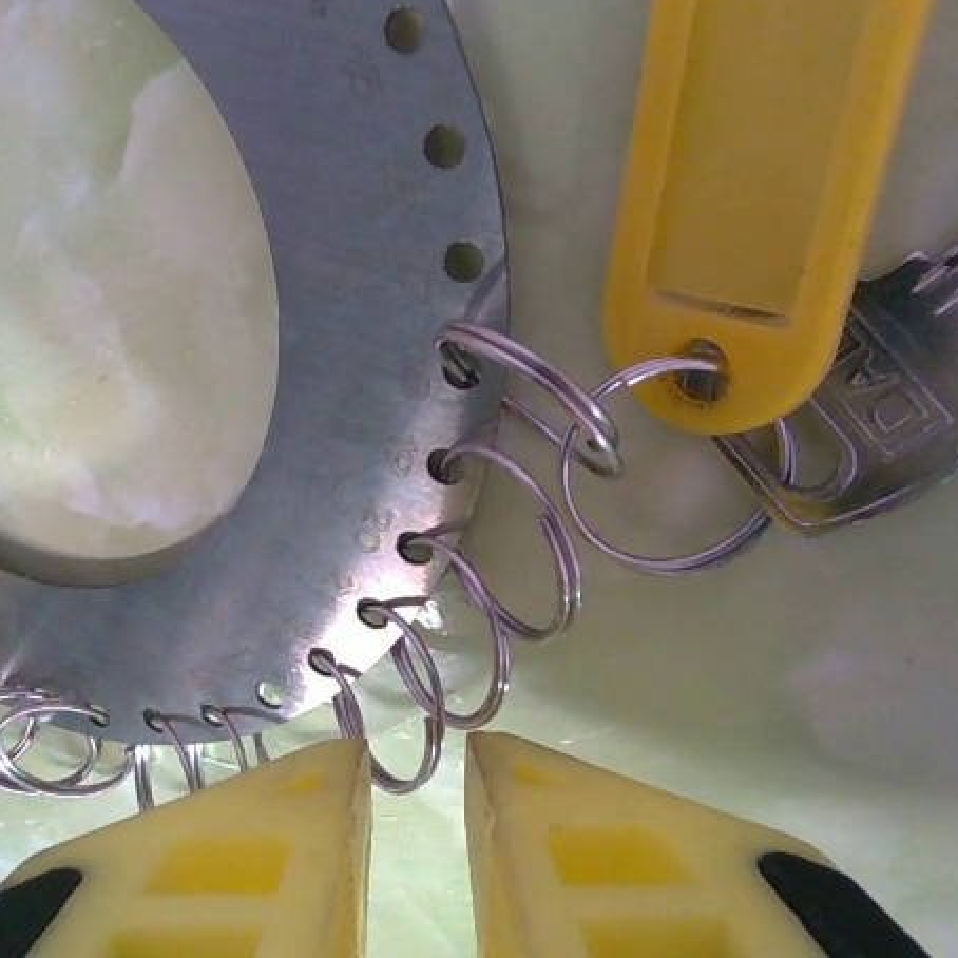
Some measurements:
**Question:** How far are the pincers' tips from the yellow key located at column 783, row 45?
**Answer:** I estimate 81 mm.

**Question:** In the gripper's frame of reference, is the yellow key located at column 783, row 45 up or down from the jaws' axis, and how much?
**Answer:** The gripper should go 74 mm up.

